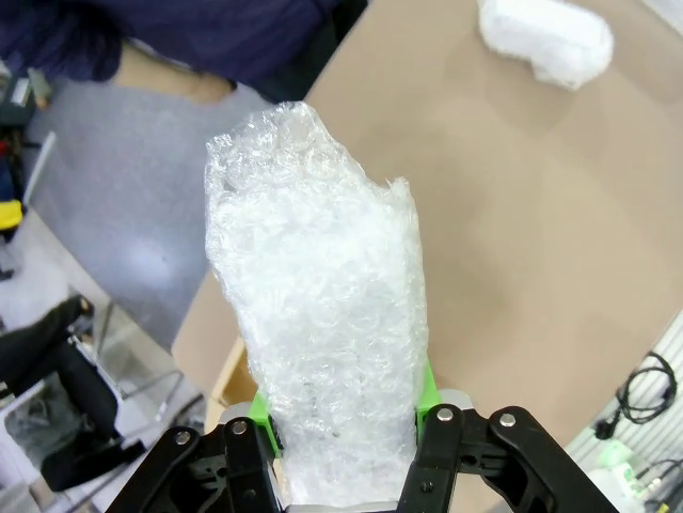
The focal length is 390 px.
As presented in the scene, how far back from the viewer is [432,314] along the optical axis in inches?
19.37

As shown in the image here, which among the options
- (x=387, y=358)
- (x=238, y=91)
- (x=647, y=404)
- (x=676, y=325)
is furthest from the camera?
(x=238, y=91)

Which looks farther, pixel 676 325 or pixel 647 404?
pixel 647 404

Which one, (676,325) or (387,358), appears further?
(676,325)

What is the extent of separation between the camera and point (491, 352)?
1.579ft

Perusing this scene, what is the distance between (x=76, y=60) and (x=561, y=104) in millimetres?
616

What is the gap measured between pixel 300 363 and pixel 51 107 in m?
2.69

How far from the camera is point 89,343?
1.98 m

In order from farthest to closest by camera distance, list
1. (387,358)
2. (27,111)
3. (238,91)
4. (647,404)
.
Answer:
1. (27,111)
2. (238,91)
3. (647,404)
4. (387,358)

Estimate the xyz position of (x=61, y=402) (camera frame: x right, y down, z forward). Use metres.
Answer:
(-1.401, 0.689, 1.459)

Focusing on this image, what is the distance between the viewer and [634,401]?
0.56m

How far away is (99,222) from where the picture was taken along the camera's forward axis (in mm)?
1790

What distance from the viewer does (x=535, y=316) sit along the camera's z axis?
45.8 cm

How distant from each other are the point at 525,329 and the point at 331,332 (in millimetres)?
437

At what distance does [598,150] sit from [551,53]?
0.14 metres

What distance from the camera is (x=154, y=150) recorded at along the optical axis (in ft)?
5.38

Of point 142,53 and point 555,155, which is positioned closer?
point 555,155

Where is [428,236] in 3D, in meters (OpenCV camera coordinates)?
(0.104, -0.032, 0.476)

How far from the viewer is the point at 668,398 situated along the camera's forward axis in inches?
20.72

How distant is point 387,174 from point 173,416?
1.97m

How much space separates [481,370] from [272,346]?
0.45 metres

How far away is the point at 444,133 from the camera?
447mm

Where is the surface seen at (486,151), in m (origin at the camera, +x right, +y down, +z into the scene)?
(0.172, -0.136, 0.438)
